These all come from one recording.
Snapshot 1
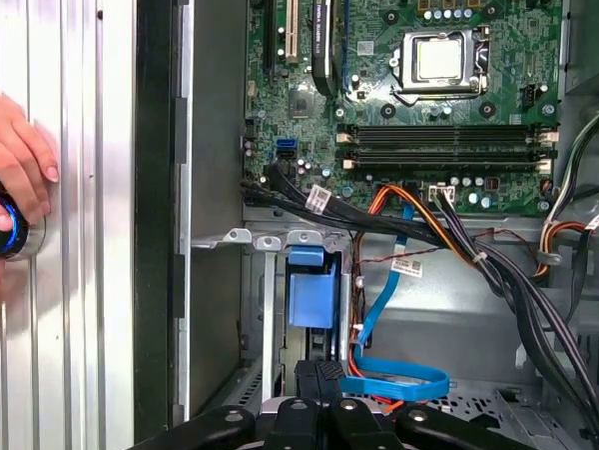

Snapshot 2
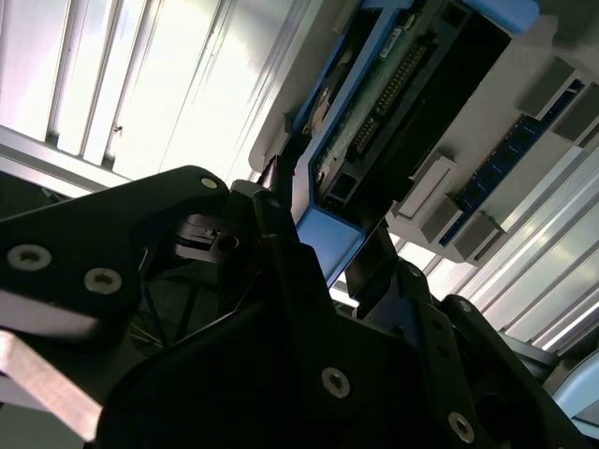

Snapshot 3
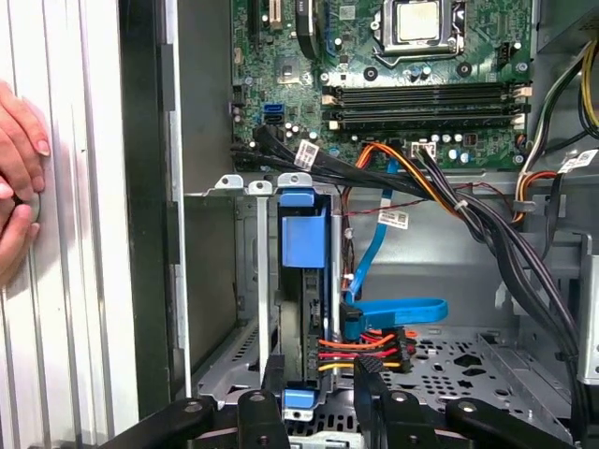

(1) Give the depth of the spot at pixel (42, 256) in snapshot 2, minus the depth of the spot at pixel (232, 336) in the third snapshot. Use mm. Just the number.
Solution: -250
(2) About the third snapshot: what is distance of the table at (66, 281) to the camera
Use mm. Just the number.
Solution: 393
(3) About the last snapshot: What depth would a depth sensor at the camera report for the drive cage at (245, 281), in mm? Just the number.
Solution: 354
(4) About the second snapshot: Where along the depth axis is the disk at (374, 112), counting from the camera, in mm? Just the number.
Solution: 109
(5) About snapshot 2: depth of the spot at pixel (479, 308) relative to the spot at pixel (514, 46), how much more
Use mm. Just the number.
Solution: 125
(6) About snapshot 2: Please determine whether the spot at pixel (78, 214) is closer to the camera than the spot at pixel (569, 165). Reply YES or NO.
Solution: YES
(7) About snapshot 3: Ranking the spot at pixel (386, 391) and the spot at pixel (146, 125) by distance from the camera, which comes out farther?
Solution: spot at pixel (146, 125)
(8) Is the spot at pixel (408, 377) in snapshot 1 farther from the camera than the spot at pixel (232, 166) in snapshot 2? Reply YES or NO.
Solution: NO
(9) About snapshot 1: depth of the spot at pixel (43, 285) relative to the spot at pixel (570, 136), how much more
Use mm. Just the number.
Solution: 98
